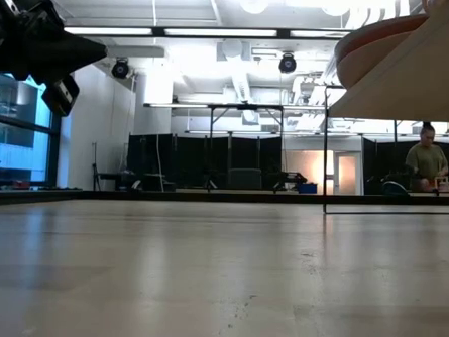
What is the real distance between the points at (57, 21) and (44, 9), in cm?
2.2
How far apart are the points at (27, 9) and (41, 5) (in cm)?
2.0
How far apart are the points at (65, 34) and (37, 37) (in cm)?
2.7
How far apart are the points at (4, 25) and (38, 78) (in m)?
0.067
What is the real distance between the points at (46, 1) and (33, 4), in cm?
2.1
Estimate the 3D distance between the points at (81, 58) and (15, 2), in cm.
11.2
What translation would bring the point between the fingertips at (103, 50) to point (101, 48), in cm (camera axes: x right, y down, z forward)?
0.0, -0.1, -0.5
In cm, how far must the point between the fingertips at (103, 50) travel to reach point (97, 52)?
0.8
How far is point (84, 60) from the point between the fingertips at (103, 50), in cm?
2.4
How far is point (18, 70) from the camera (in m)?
0.379
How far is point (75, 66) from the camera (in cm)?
38.5
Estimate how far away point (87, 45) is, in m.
0.379
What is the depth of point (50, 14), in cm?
42.4
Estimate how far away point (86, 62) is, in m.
0.386
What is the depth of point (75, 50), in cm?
37.0
